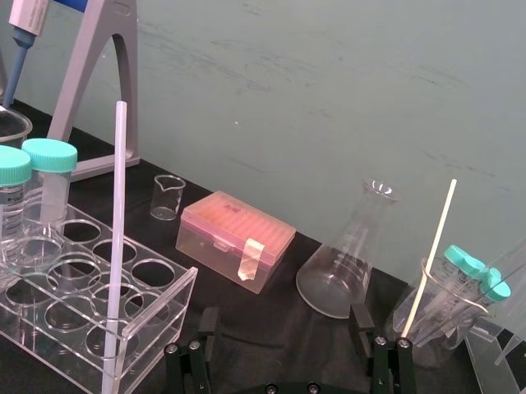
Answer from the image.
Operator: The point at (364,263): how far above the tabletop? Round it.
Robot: 7 cm.
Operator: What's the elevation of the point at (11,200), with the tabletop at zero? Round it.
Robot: 10 cm.
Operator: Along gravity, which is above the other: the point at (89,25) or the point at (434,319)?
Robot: The point at (89,25).
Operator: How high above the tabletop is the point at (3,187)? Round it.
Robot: 12 cm.
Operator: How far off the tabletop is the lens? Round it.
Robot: 24 cm.
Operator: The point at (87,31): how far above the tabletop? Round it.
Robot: 19 cm.
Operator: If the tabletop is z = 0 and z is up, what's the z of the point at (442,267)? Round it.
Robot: 9 cm.
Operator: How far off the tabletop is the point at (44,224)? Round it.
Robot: 8 cm.
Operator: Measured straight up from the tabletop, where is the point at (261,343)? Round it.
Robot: 0 cm.
